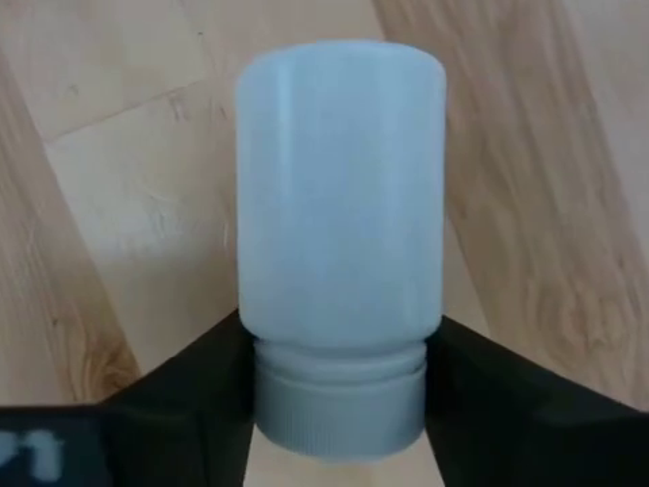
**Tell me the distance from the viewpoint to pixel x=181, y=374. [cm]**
6.7

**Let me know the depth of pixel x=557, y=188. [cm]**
11.6

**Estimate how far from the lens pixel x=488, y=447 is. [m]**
0.070

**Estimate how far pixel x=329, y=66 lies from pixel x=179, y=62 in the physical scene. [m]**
0.049

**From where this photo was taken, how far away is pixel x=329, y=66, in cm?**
6.9

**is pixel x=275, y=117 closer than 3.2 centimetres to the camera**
No.

